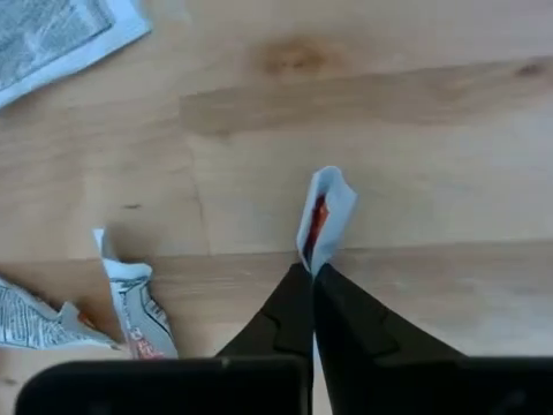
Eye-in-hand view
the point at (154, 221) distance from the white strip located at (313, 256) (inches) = 1.9
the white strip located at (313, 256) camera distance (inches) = 4.2
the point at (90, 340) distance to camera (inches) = 4.9
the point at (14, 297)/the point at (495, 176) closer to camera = point at (495, 176)
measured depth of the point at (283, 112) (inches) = 3.8
